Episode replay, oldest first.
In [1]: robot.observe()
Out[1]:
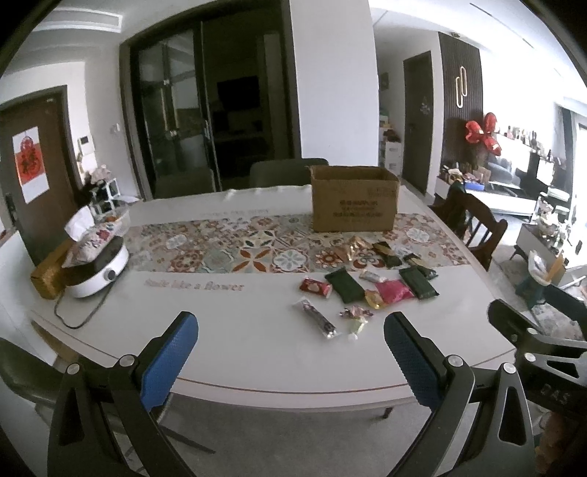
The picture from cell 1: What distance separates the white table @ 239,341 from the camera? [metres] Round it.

0.35 m

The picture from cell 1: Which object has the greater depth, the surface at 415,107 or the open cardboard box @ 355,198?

The surface at 415,107

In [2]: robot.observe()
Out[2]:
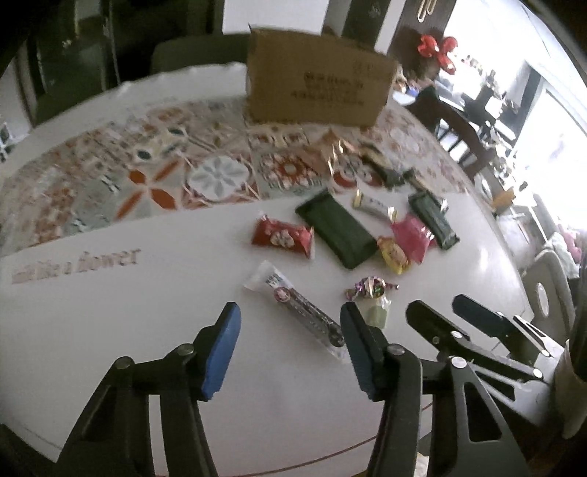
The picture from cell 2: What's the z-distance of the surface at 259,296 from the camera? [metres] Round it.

0.19 m

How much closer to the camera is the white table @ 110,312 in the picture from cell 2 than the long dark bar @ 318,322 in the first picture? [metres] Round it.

0.20 m

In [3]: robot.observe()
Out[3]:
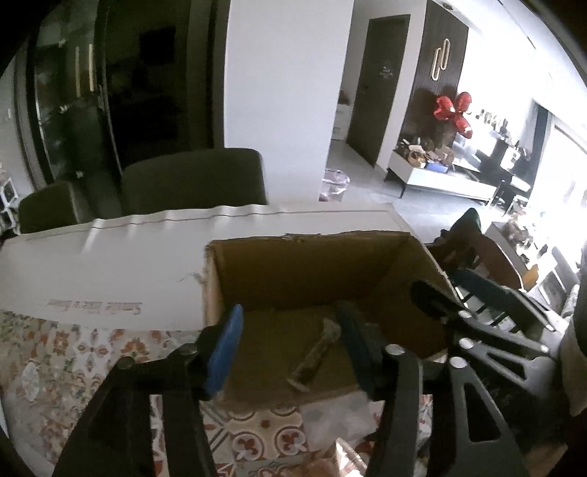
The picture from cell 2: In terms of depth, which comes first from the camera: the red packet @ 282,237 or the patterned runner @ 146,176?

The red packet

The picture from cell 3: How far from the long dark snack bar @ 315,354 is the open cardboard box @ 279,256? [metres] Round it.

0.14 m

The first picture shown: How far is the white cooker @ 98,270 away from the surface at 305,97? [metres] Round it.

1.56 m

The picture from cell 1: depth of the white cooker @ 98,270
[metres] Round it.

0.43 m

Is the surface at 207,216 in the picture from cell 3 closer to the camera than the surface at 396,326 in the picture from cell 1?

No

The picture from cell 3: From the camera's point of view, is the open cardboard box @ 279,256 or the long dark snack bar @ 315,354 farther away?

The long dark snack bar

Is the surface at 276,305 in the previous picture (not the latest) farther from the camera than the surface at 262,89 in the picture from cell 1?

No

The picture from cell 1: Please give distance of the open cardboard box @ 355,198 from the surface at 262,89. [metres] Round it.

1.52 m

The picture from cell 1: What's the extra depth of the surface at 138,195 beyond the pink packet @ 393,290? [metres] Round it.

1.42 m

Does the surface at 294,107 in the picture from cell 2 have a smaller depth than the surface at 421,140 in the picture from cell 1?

Yes

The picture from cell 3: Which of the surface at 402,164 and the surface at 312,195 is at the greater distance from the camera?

The surface at 402,164

